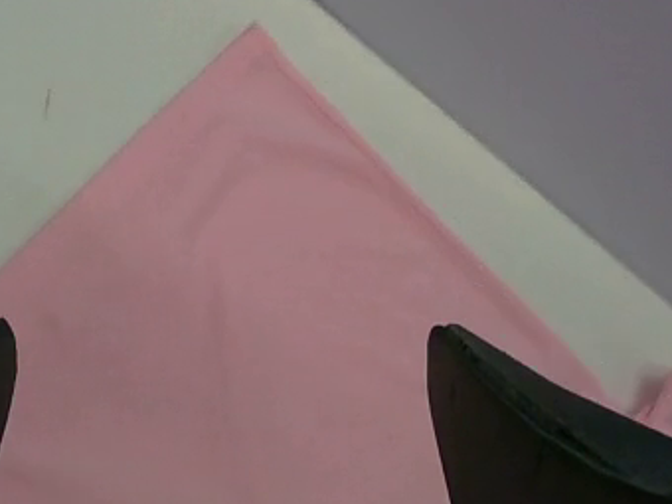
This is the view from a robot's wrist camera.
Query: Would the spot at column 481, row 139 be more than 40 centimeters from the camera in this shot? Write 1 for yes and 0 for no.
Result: 1
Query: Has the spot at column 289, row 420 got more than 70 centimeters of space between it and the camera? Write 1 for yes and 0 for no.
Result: 0
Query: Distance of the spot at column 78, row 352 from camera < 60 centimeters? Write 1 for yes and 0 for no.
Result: 1
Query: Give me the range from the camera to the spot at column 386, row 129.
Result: 51.7 centimeters
